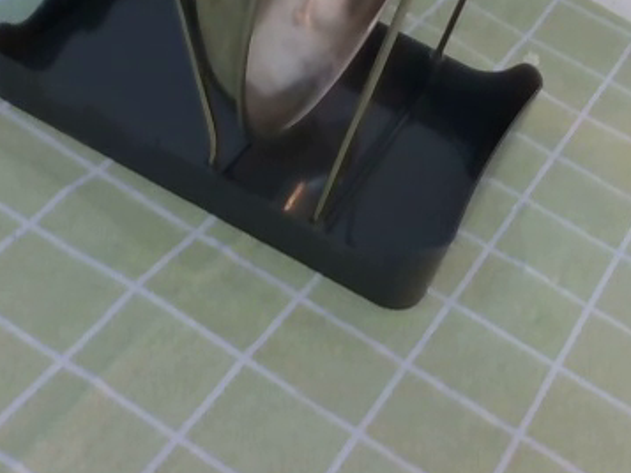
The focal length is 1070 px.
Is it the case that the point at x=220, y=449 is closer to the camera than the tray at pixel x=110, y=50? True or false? true
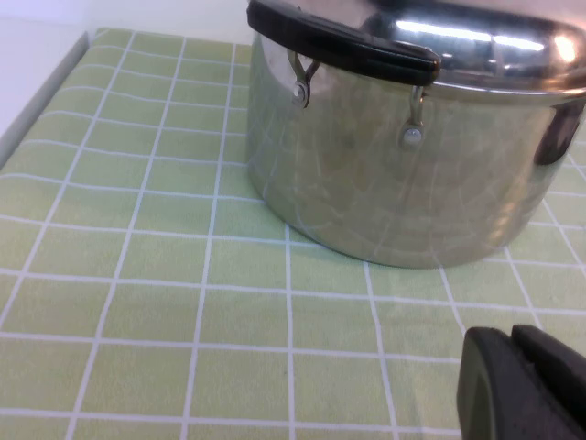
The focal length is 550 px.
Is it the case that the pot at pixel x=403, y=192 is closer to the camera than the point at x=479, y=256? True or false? true
